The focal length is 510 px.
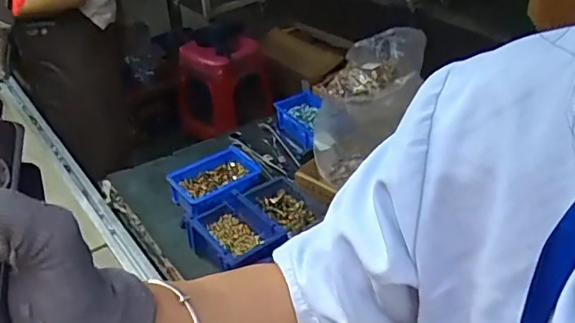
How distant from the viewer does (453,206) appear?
26.2 centimetres

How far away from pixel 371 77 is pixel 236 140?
0.323 metres

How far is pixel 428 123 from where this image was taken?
268 mm

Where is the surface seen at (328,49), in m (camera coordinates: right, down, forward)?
(0.222, -0.600, 2.743)

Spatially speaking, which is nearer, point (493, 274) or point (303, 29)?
point (493, 274)

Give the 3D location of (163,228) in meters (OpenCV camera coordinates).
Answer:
(-0.215, 0.117, 0.889)

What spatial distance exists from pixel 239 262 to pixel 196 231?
116 mm

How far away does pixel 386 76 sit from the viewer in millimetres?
1130

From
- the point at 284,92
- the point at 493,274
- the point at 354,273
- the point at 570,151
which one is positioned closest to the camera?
the point at 570,151

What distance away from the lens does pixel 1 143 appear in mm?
200

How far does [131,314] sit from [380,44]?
1083mm

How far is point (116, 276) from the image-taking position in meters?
0.258

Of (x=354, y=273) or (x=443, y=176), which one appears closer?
(x=443, y=176)

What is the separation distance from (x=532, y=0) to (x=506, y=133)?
157.7 cm

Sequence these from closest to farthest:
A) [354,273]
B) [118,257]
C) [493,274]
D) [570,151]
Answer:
[570,151] < [493,274] < [354,273] < [118,257]

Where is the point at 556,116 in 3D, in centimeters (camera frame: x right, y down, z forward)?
(11.8, -2.0, 22.4)

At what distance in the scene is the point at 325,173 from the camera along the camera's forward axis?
3.023 ft

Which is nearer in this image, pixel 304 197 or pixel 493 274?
pixel 493 274

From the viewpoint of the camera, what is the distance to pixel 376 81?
110.8cm

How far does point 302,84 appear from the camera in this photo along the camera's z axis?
99.75 inches

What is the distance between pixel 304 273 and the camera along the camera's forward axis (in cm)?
34.8

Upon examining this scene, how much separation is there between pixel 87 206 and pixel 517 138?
87.7 centimetres

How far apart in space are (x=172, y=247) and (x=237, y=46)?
1.490m
